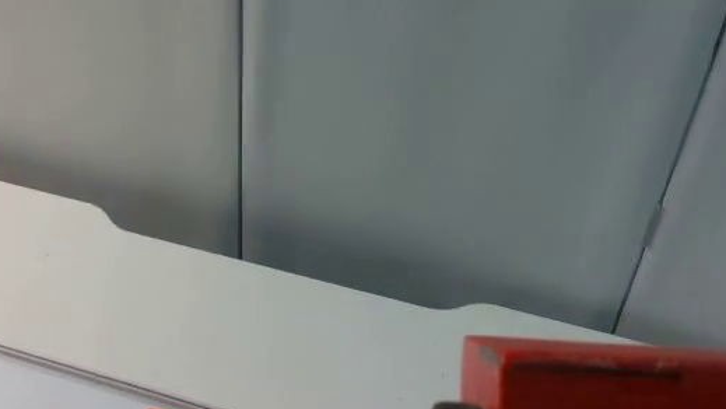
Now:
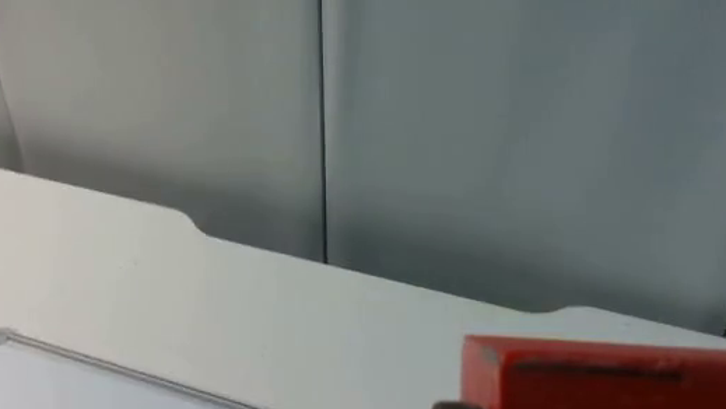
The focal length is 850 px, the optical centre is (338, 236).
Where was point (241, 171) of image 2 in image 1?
[158, 167]
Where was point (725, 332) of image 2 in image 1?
[613, 330]
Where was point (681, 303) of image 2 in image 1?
[574, 301]
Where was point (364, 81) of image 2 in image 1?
[282, 82]
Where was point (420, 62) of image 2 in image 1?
[336, 65]
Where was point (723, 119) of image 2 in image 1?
[613, 129]
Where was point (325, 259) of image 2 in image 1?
[240, 255]
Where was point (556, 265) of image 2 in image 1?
[460, 264]
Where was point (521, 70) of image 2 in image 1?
[430, 77]
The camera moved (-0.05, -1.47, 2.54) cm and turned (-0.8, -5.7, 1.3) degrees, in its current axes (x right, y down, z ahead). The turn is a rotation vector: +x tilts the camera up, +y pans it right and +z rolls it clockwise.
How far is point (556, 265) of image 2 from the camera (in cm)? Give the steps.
In image 1: (460, 264)
Lens distortion: small
Corrected for the turn = (460, 264) rotated by (0.8, 5.7, -1.3) degrees = (548, 249)
Parallax in y = 249 - 265 = -16 px
Pixels from centre = 249 - 236 = 13 px
Depth = (focal length · move down - pixels from centre · move ahead) / parallax = (850 · (-1.47) - 13 · 2.54) / (-16) = (-1249.5 - 33.02) / (-16) = -1282.52 / (-16) = 80.2 cm
